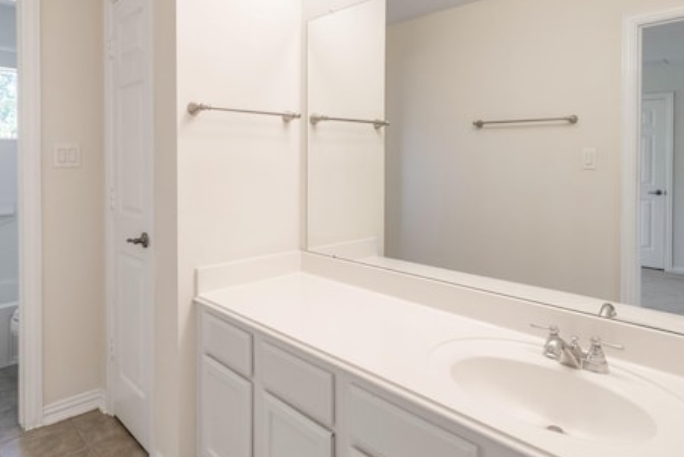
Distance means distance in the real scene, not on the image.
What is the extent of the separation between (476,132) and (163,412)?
1.60 m

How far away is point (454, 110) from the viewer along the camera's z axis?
5.38ft

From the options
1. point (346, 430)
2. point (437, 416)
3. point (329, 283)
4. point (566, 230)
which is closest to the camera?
point (437, 416)

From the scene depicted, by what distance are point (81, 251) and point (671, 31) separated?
2.46m

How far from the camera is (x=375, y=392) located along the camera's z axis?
1.13 meters

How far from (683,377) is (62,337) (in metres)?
2.41

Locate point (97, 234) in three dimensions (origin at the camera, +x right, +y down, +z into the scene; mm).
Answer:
(-1257, 29, 2270)

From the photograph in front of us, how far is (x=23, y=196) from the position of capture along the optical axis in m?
2.01

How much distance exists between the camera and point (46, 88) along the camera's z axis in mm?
2015

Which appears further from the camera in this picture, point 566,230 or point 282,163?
point 282,163

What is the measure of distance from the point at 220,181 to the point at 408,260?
2.58 feet

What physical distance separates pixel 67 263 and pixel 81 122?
0.70m

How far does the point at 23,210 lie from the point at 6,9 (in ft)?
7.13

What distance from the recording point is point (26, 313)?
2.08 meters

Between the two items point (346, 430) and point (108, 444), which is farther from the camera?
point (108, 444)

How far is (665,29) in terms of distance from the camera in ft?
3.99

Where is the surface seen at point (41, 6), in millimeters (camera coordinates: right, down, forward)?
(-1414, -1041, 1975)

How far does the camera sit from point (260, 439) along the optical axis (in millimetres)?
1489

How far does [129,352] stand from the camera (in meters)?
2.10

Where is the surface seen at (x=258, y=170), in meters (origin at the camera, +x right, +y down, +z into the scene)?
(-0.36, -0.25, 1.90)

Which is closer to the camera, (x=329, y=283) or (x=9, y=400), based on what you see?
(x=329, y=283)

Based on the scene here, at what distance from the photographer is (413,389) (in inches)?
41.9

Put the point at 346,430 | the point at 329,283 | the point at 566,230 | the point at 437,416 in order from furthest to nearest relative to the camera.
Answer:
the point at 329,283, the point at 566,230, the point at 346,430, the point at 437,416
